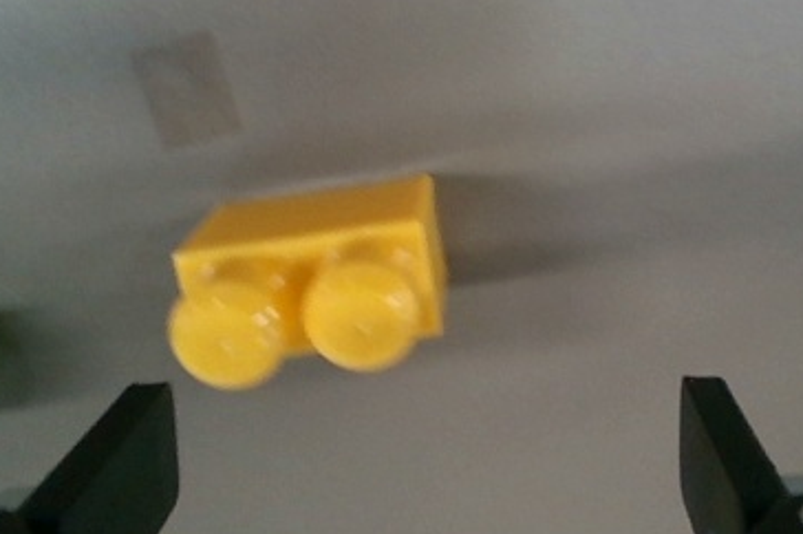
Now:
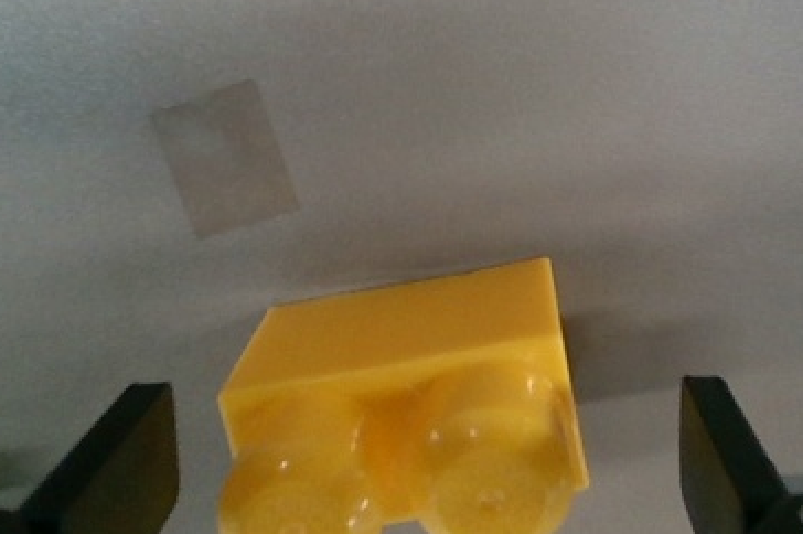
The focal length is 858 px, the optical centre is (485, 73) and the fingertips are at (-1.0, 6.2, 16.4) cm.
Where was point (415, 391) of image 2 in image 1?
[316, 257]
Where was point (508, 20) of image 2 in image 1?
out of view
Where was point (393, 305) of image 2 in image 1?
[308, 201]
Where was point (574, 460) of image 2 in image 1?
[427, 310]
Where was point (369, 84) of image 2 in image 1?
[298, 38]
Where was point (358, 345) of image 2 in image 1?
[279, 227]
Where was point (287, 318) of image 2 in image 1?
[230, 210]
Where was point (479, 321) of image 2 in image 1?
[369, 214]
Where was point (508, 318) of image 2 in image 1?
[389, 212]
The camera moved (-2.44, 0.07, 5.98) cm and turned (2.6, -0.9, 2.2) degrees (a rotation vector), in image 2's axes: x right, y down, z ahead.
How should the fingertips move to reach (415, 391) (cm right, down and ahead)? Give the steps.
In image 1: (316, 257)
Lens distortion: small
Corrected for the turn = (316, 257) rotated by (-2.6, 0.9, -2.2) degrees = (336, 304)
Shift in y = 304 − 391 = -87 px
Pixels from centre = 304 − 73 = 231 px
Depth = (focal length × move down − pixels from centre × move ahead) / shift = (858 × 0.07 − 231 × 5.98) / (-87) = (60.06 − 1381.38) / (-87) = -1321.32 / (-87) = 15.2 cm
Right of the camera = (x − centre x) × depth / focal length = (415 − 485) × 15.2 / 858 = -1.2 cm
Down from the camera = (y − centre y) × depth / focal length = (391 − 73) × 15.2 / 858 = 5.6 cm
From the fingertips = (right, down, depth) − fingertips = (-1.2, 5.6, 15.2) − (-1.0, 6.2, 16.4) = (-0.2, -0.6, -1.2) cm
Would the fingertips close on that exact spot? yes
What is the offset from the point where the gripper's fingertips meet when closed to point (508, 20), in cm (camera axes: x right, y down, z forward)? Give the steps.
In image 1: out of view, so can't triangulate
Depth ≈ 18.1 cm
Right of the camera = (x − centre x) × depth / focal length = (508 − 485) × 18.1 / 858 = 0.5 cm
Down from the camera = (y − centre y) × depth / focal length = (20 − 73) × 18.1 / 858 = -1.1 cm
From the fingertips = (right, down, depth) − fingertips = (0.5, -1.1, 18.1) − (-1.0, 6.2, 16.4) = (1.5, -7.3, 1.7) cm
Would the fingertips close on that exact spot? no
